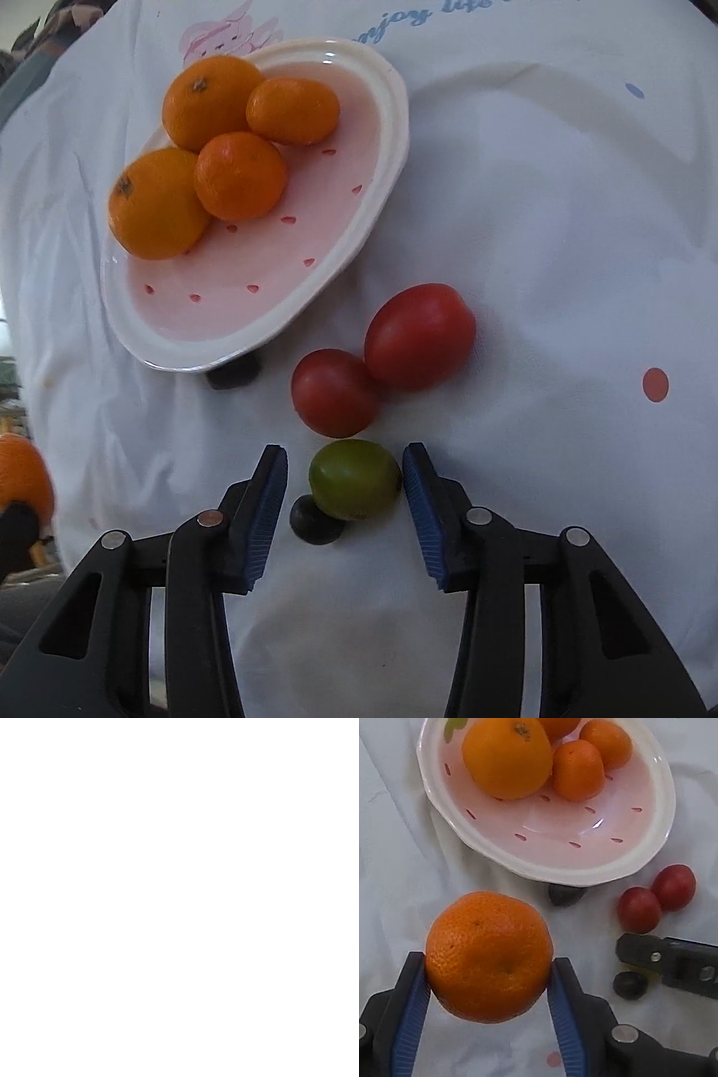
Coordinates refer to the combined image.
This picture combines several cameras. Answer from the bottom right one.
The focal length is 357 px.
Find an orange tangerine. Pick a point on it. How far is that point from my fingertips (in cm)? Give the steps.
Where the fingertips would meet: at (486, 968), depth: about 13.1 cm
Orange tangerine: at (489, 957), depth: about 10.2 cm
Forward = object depth - fingertip depth = 10.2 - 13.1 = -2.9 cm
Right of the fingertips: about 0.1 cm
Down from the fingertips: about -1.1 cm
Total distance = sqrt(forward^2 + right^2 + down^2) = sqrt((-2.9)^2 + 0.1^2 + (-1.1)^2) = 3.1 cm
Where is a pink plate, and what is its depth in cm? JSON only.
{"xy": [601, 847], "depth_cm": 24.4}
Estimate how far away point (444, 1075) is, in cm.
17.4
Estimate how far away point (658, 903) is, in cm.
22.2
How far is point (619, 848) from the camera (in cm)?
24.0
